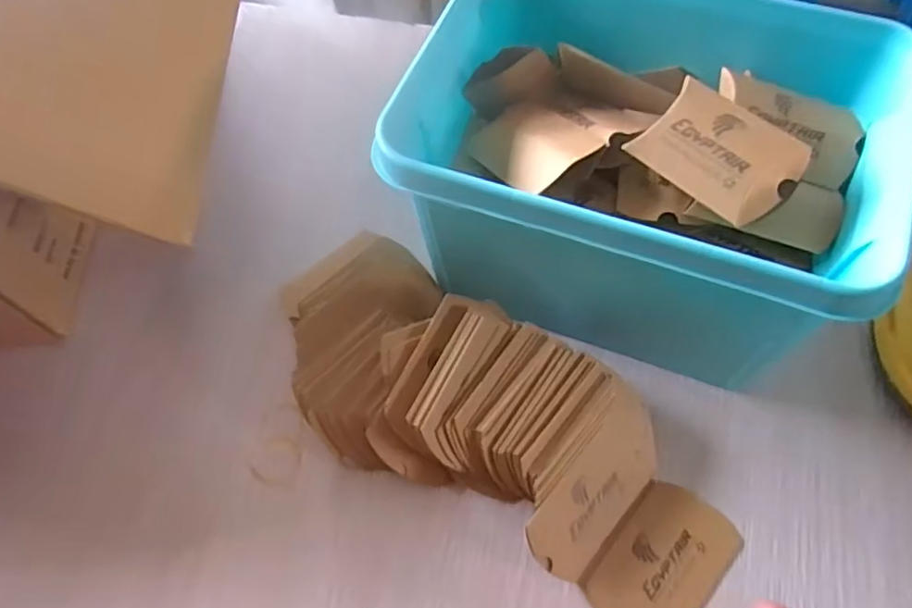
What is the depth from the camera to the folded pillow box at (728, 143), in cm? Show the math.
Edges: (657, 119), (779, 202)
True size parallel to the image plane ≈ 8.2 cm
Apparent size = sqrt((779 - 657)^2 + (202 - 119)^2) = 148 px
Focal length ≈ 630 px
Distance from the camera = focal length * true size / apparent size = 630 * 8.2 / 148 = 34.9 cm
